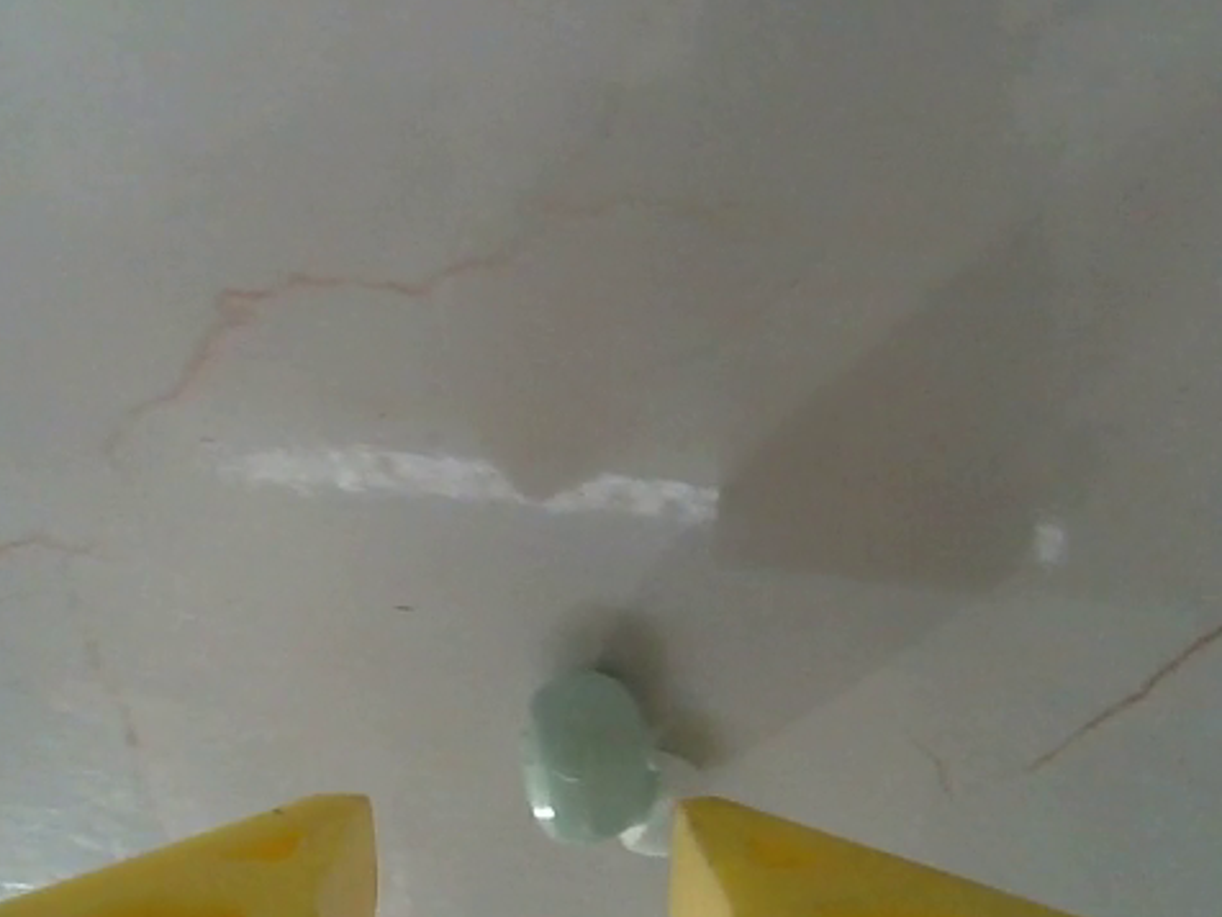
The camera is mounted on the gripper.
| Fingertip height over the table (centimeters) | 3.1 |
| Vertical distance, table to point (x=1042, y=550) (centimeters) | 0.0 |
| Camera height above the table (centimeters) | 9.2 |
